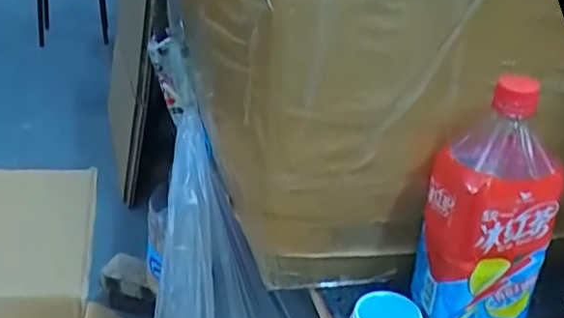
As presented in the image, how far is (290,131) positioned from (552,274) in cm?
27.7

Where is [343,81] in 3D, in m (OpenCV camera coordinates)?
(0.050, -0.063, 0.509)

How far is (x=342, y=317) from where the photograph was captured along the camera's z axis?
544 mm

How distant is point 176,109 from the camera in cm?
69.8

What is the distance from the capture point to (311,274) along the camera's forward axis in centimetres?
57.1

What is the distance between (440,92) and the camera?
49.7cm

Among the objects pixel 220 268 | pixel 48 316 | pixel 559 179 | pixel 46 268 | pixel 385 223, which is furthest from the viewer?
pixel 46 268

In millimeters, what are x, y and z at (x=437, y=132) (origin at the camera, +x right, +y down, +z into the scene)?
(126, -21, 512)

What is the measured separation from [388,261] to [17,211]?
714mm

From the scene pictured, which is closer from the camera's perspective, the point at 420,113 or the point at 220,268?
the point at 420,113

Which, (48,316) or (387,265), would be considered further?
(48,316)

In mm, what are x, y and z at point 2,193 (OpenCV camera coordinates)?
(-466, 58, 1012)

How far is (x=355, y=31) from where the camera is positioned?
49.8 cm

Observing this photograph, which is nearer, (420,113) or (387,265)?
(420,113)

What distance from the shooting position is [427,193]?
51.1cm

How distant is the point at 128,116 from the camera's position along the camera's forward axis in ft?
4.898

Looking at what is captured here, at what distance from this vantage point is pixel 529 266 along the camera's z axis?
1.606ft

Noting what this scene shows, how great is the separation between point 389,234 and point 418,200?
47 millimetres

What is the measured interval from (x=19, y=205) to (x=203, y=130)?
0.527 meters

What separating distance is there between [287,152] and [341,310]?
0.149 metres

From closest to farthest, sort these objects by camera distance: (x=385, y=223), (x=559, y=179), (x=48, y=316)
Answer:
(x=559, y=179)
(x=385, y=223)
(x=48, y=316)

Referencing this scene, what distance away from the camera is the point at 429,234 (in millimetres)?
509

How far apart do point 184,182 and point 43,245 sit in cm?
56.6
